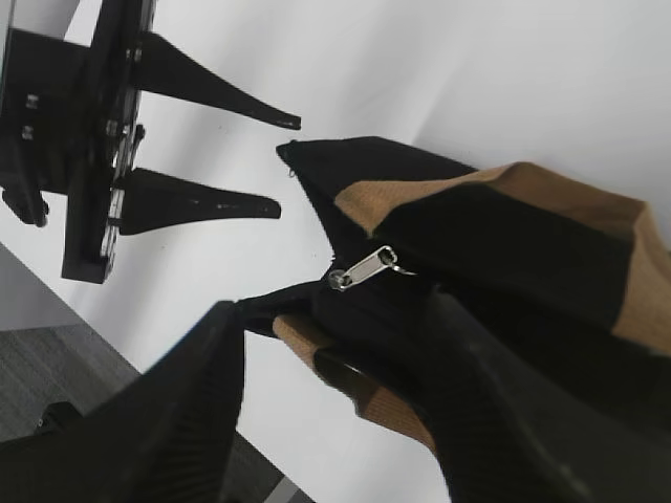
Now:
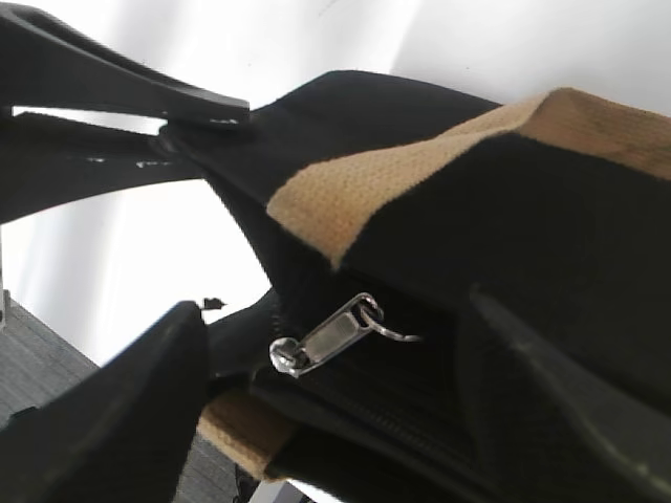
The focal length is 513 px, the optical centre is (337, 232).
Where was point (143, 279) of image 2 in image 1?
[189, 294]
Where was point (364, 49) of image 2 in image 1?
[393, 129]
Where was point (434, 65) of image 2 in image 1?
[444, 145]
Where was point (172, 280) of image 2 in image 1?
[215, 296]
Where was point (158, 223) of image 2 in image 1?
[211, 249]
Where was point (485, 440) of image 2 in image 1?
on the gripper
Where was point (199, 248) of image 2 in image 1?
[242, 271]
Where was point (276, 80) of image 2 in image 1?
hidden
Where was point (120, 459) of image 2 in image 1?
on the gripper
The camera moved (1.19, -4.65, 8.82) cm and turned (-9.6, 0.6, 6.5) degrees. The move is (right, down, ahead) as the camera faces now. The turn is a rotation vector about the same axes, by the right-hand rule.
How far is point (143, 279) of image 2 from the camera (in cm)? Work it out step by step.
In image 1: (189, 294)
Lens distortion: small
Corrected for the turn = (189, 294) rotated by (9.6, -0.6, -6.5) degrees = (188, 225)
Shift in y = 225 − 279 = -54 px
Pixels from centre = 225 − 232 = -7 px
Depth = (focal length × move down − pixels from centre × move ahead) ÷ shift = (513 × (-4.65) − (-7) × 8.82) ÷ (-54) = (-2385.45 − (-61.74)) ÷ (-54) = -2323.71 ÷ (-54) = 43.0 cm
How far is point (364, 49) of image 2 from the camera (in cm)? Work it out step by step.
In image 1: (393, 129)
Lens distortion: small
Corrected for the turn = (393, 129) rotated by (9.6, -0.6, -6.5) degrees = (373, 30)
Shift in y = 30 − 49 = -19 px
Pixels from centre = 30 − 232 = -202 px
Depth = (focal length × move down − pixels from centre × move ahead) ÷ shift = (513 × (-4.65) − (-202) × 8.82) ÷ (-19) = (-2385.45 − (-1781.64)) ÷ (-19) = -603.81 ÷ (-19) = 31.8 cm
